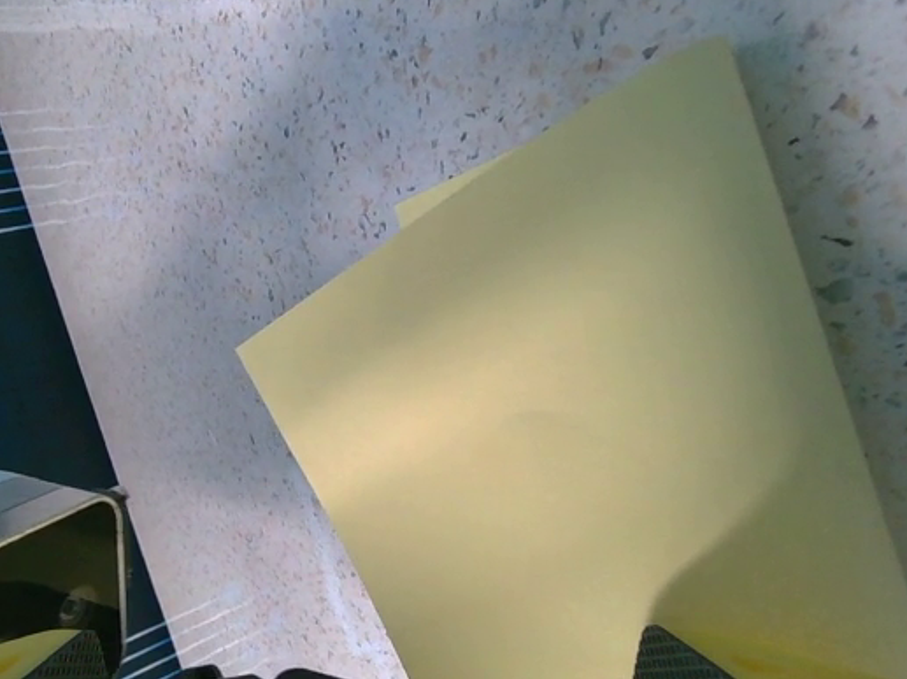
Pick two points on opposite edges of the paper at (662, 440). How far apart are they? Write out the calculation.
Real size ≈ 7.4 cm
Opposite edges: (369, 588), (828, 358)
Size in the image = √((828 - 369)² + (588 - 358)²) = 513 px
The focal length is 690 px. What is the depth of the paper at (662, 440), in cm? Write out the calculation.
Distance = focal length × real size / size in the image = 690 × 7.4 / 513 = 10.0 cm
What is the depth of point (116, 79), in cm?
32.7
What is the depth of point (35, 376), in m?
0.684
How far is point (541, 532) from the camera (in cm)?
9.8
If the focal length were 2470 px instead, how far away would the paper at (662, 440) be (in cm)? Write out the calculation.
Distance = focal length × real size / size in the image = 2470 × 7.4 / 513 = 35.6 cm
